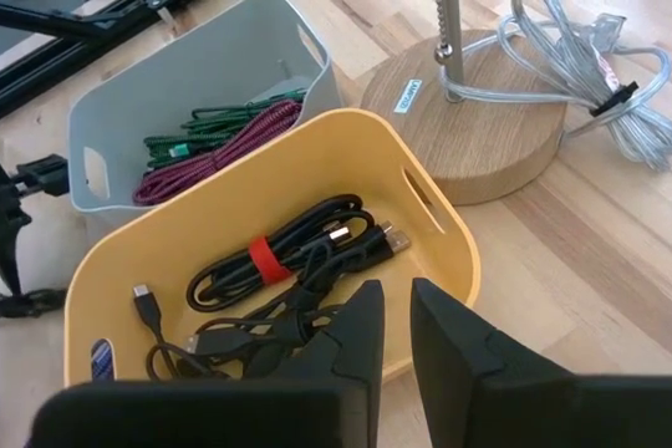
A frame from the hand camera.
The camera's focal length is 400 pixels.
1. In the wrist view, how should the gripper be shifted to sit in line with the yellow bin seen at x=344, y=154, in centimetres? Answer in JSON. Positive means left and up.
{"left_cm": 2.0, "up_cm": 1.0}
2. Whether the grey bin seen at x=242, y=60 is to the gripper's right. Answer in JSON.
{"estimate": false}
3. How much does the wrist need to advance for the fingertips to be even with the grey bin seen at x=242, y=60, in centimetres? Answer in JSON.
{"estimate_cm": 28.5}
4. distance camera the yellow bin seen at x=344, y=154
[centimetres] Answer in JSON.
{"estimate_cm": 24.9}
